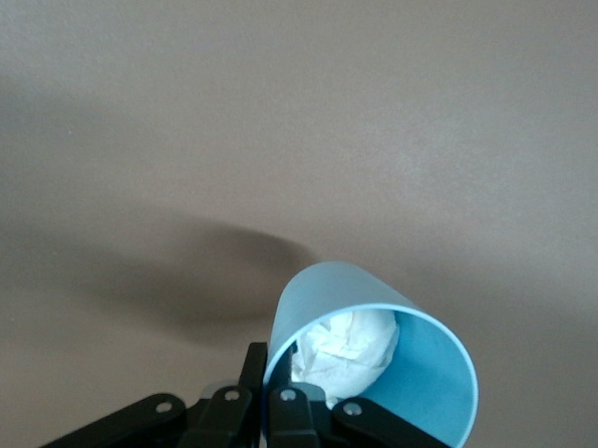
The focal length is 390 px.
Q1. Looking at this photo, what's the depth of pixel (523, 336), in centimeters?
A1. 28.2cm

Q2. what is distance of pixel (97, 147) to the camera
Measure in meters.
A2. 0.209m

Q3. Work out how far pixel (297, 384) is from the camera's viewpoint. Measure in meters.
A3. 0.139m

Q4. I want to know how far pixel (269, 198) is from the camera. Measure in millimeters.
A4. 231mm

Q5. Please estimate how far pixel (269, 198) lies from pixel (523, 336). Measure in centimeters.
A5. 21.2cm

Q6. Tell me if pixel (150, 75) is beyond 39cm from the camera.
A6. no

